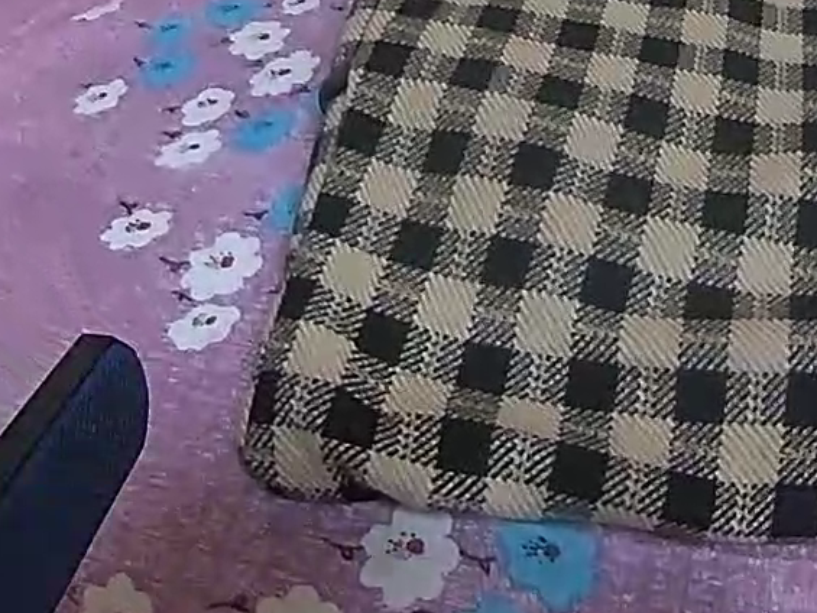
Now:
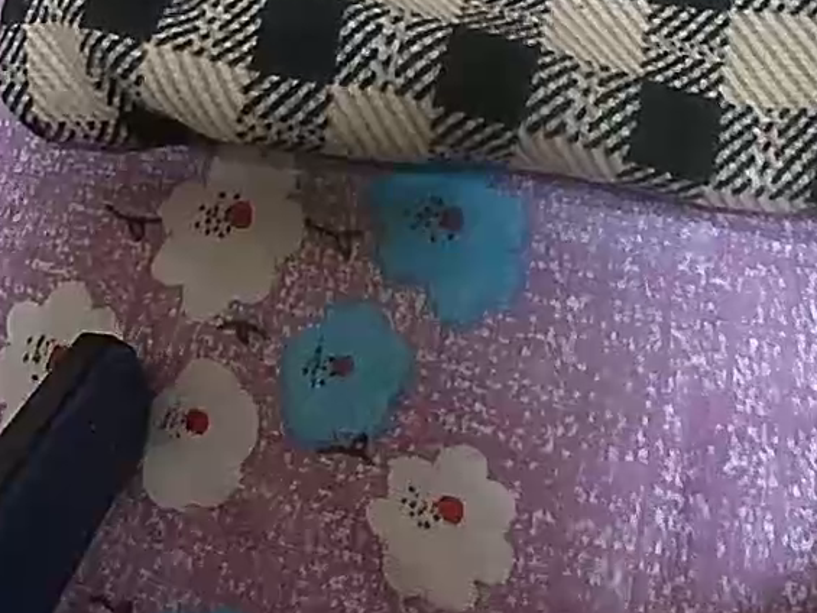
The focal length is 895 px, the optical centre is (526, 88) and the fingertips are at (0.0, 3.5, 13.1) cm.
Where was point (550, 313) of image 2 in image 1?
[612, 603]
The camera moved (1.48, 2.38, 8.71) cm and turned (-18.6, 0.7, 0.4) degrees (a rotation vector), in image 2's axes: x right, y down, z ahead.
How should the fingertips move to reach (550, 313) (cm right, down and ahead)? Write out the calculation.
In image 1: (612, 603)
Lens distortion: too large to triangulate
Estimated depth: about 11.8 cm
Right of the camera = (x - centre x) * depth / focal length = (550 - 526) * 11.8 / 895 = 0.3 cm
Down from the camera = (y - centre y) * depth / focal length = (313 - 88) * 11.8 / 895 = 3.0 cm
From the fingertips = (right, down, depth) - fingertips = (0.3, 3.0, 11.8) - (0.0, 3.5, 13.1) = (0.3, -0.5, -1.3) cm
Is that point where the fingertips would close? yes
